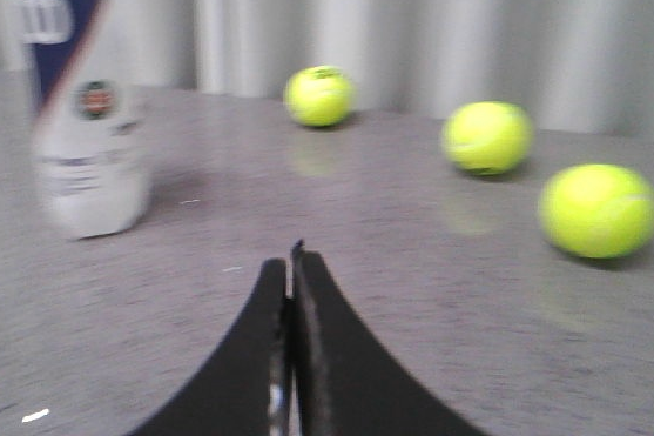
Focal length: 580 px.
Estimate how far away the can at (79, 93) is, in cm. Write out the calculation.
True size ≈ 6.6 cm
Edges: (35, 100), (132, 87)
Apparent size = sqrt((132 - 35)^2 + (100 - 87)^2) = 98 px
Depth = focal length * true size / apparent size = 580 * 6.6 / 98 = 39.1 cm
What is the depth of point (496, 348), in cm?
34.2
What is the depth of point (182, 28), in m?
0.767
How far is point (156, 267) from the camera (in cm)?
42.1
